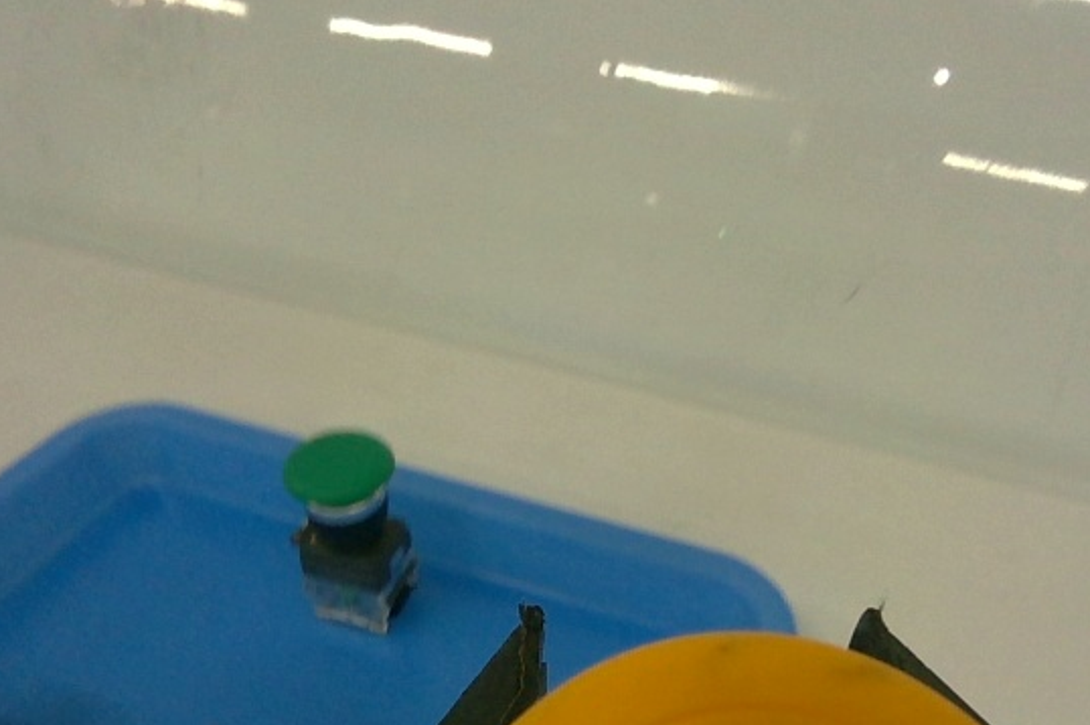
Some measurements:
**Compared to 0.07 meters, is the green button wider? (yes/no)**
no

